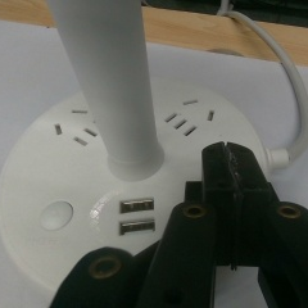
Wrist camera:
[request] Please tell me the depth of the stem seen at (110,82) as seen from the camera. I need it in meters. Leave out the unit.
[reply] 0.079
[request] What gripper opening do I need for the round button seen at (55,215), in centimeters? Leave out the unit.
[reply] 1.2
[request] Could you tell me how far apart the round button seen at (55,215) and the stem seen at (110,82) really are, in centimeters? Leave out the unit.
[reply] 5.9
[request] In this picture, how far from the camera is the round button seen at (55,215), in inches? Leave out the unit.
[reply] 4.2
